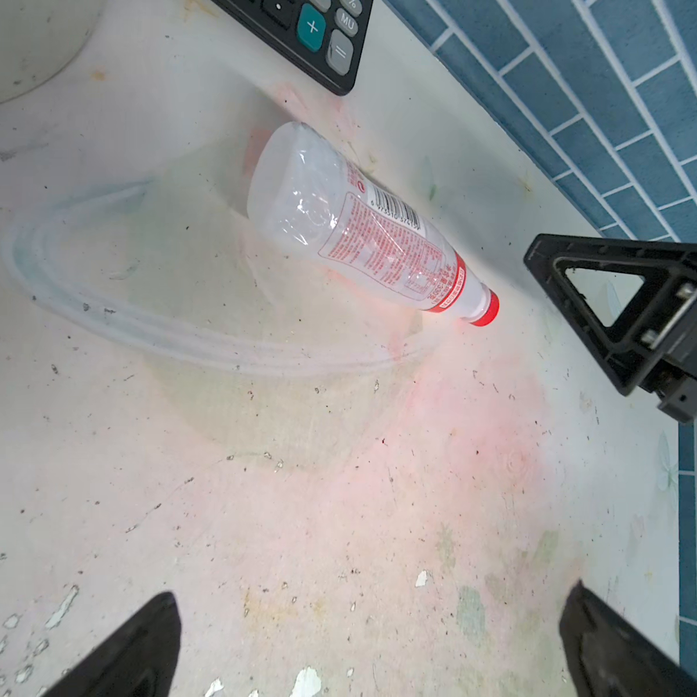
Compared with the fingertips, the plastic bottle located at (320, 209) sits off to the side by 2.1 centimetres to the left.
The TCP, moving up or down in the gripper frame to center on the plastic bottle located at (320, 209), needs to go 7.2 centimetres up.
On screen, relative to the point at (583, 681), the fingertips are higher.
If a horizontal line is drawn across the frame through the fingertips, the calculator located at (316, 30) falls above it.
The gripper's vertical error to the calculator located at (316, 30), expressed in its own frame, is 16.3 centimetres up.
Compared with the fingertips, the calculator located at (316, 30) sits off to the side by 3.0 centimetres to the left.
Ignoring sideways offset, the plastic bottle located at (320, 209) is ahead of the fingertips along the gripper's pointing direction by 14.0 centimetres.
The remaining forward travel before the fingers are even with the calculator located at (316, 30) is 25.5 centimetres.
